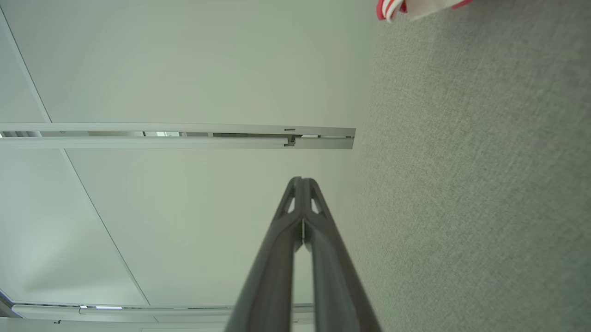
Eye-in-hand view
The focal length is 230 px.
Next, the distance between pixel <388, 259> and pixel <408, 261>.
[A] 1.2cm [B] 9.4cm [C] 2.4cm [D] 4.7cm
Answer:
D
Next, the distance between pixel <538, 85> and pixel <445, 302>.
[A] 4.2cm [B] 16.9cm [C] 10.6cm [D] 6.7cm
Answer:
B
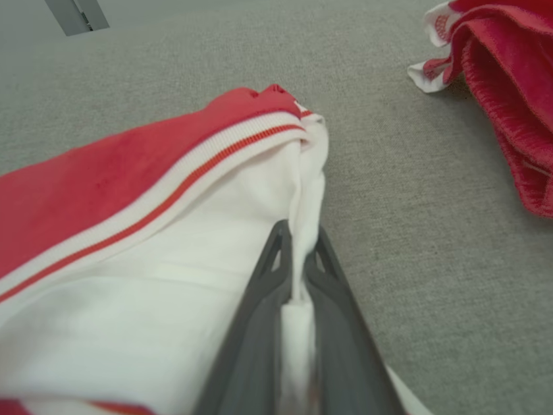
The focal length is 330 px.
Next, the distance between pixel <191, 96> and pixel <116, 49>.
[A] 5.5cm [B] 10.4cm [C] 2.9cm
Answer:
B
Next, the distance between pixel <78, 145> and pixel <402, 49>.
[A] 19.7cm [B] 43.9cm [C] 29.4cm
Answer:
A
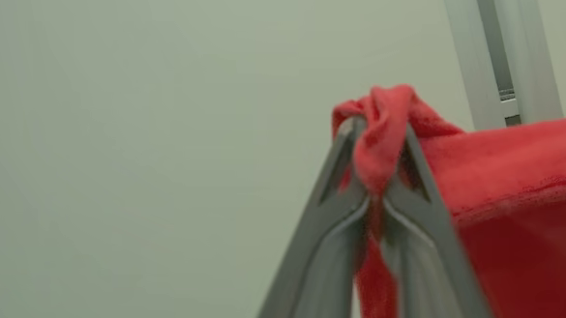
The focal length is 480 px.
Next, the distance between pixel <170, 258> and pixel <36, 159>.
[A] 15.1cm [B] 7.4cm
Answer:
A
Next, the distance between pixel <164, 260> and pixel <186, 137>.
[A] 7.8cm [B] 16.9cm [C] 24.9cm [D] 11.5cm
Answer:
D
